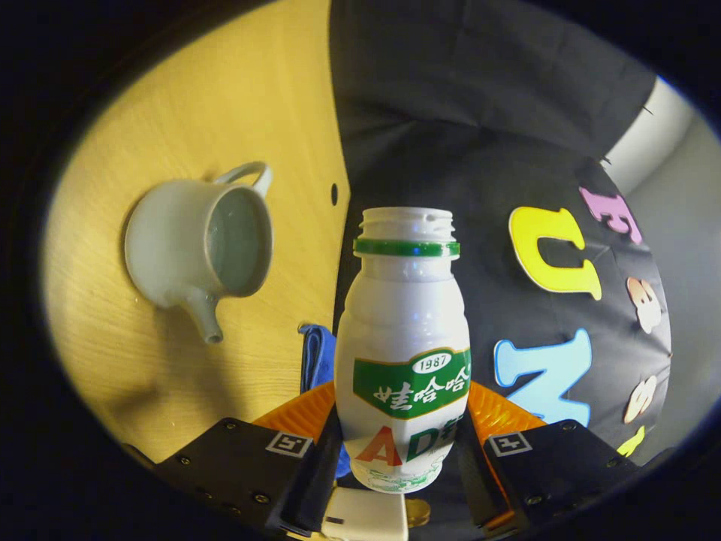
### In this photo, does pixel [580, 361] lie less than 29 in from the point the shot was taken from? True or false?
true

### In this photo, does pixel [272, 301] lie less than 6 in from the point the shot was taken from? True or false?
false

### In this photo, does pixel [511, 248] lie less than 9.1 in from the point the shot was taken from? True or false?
false

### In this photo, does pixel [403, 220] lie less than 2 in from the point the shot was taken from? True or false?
false

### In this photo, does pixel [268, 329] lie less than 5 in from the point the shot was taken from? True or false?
false

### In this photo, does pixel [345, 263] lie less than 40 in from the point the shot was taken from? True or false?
true

